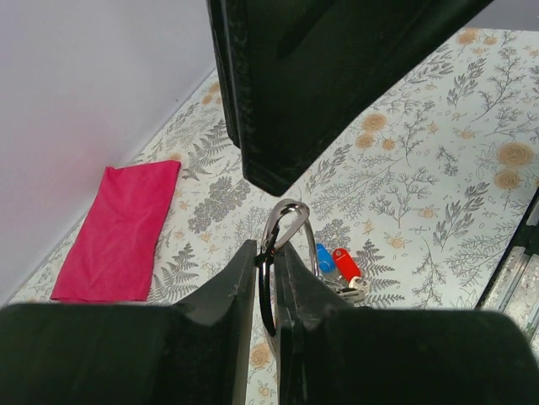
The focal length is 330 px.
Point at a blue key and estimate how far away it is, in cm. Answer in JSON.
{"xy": [326, 263], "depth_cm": 44.3}
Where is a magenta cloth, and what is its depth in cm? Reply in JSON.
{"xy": [107, 267], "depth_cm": 57.7}
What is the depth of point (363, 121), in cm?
55.2
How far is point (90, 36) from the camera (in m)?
0.62
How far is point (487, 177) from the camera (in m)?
0.43
